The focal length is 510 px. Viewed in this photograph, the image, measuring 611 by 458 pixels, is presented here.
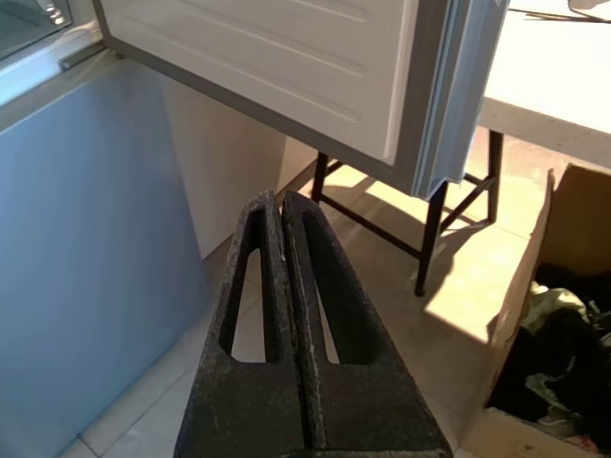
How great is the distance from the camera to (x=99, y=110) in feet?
2.65

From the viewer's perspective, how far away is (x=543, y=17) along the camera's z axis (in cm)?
71.6

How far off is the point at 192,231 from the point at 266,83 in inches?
25.12

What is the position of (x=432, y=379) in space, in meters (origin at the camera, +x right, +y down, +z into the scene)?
(0.291, 0.358, 1.269)

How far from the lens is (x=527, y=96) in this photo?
1.956ft

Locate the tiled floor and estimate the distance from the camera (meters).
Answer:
[139,428], 1.168 meters

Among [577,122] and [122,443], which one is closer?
[577,122]

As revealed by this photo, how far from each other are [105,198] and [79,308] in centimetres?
23.6

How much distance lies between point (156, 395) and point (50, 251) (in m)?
0.54

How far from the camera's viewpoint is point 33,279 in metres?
0.83

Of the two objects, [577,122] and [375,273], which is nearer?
[577,122]

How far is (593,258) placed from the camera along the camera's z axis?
4.218 feet

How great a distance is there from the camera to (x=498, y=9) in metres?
0.43

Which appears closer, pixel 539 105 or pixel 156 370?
pixel 539 105

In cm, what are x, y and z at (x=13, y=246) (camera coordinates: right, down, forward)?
(-47.4, 3.0, 77.1)

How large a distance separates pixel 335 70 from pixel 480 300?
106.4 centimetres

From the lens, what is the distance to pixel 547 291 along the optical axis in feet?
4.03

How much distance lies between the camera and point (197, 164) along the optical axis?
119.4 centimetres
